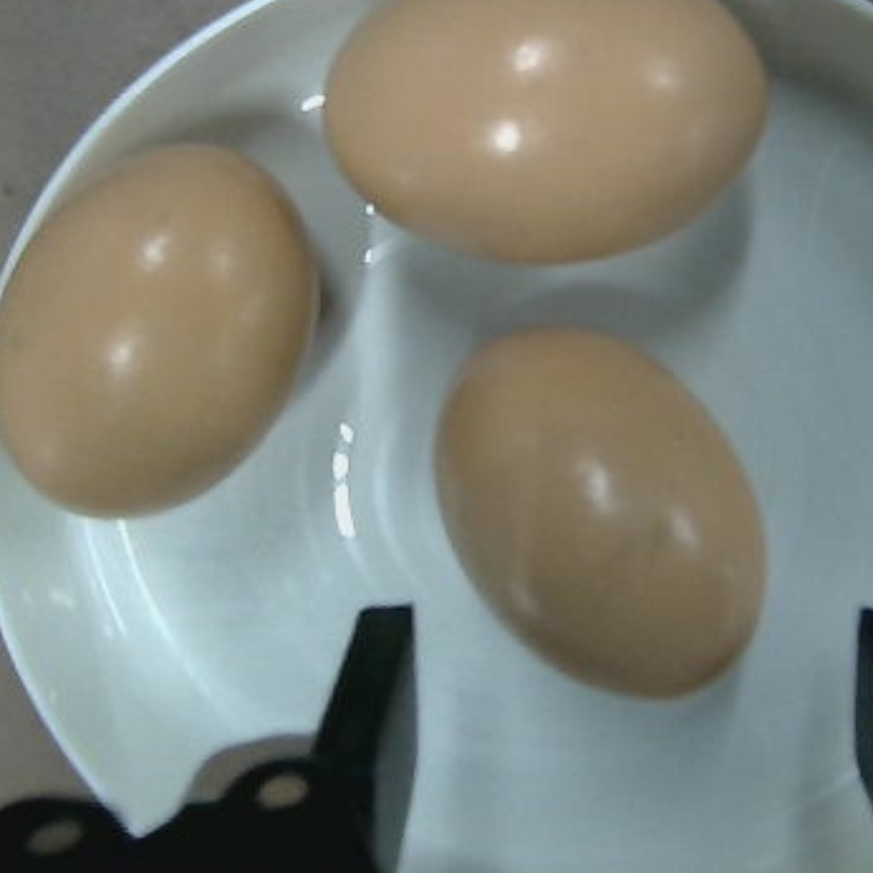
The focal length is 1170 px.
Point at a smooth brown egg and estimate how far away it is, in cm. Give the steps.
Location: (604, 526)
Edge pixels: (490, 346), (711, 678)
Size in pixels = √((711 − 490)² + (678 − 346)²) = 399 px
Real size ≈ 5.9 cm
Depth = focal length × real size / size in pixels = 1170 × 5.9 / 399 = 17.3 cm
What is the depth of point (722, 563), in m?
0.17
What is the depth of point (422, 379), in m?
0.19
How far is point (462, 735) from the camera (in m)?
0.21
